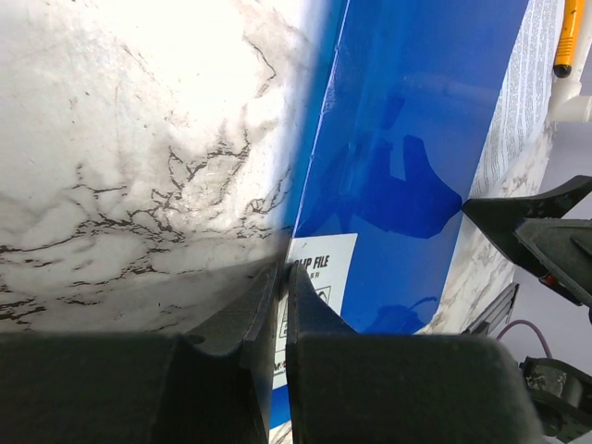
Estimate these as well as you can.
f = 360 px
Question: Where is the label at (326, 254) left-right relative to the gripper fingers, and how far? Use cm.
Answer: right 2 centimeters

Question: how far forward must the claw go to be level with the label at (326, 254)
Use cm.
Answer: around 2 centimeters

